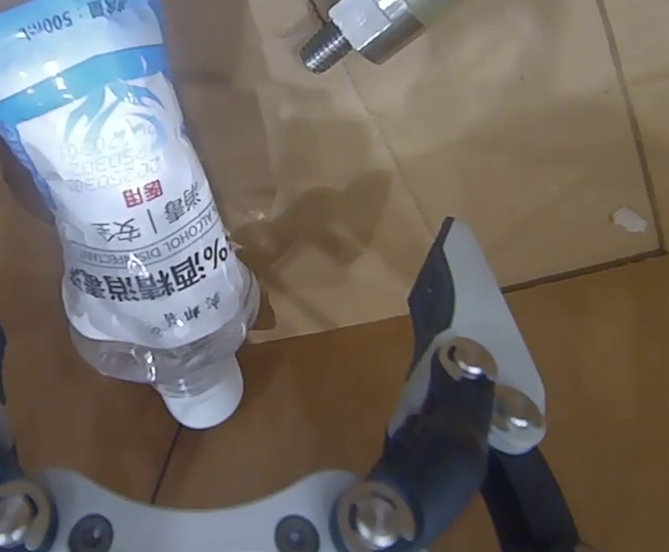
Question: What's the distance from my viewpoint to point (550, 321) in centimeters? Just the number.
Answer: 18.1

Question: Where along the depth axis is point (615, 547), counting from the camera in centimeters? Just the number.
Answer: 13.3

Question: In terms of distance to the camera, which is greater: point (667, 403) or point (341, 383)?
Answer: point (341, 383)

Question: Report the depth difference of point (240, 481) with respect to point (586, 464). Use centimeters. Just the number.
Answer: 4.2

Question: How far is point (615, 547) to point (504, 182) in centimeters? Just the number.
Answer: 9.6

